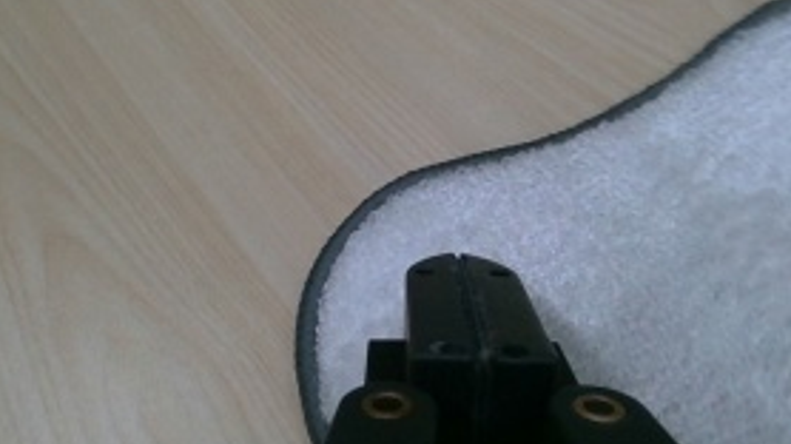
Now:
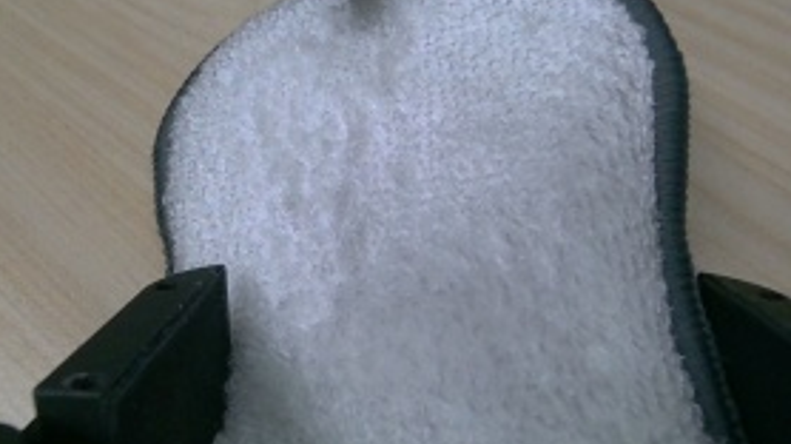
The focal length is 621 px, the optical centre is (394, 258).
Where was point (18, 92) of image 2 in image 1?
[548, 119]
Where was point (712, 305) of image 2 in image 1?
on the gripper
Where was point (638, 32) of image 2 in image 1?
out of view
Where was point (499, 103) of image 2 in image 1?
out of view
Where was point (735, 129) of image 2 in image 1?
out of view
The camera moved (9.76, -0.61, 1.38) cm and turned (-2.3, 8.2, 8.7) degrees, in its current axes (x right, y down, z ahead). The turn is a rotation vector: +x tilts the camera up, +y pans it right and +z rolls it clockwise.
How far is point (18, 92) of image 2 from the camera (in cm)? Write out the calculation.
In image 1: (548, 119)
Lens distortion: small
Corrected for the turn = (548, 119) rotated by (2.3, -8.2, -8.7) degrees = (434, 81)
Shift in x = 434 - 18 = 416 px
Pixels from centre = 434 - 394 = 40 px
Depth = (focal length * move right - pixels from centre * move ahead) / shift = (621 * 9.76 - 40 * 1.38) / 416 = (6060.96 - 55.2) / 416 = 6005.76 / 416 = 14.4 cm
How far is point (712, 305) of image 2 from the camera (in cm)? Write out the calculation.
In image 1: it moves with the camera, so can't triangulate
Depth ~ 8.5 cm
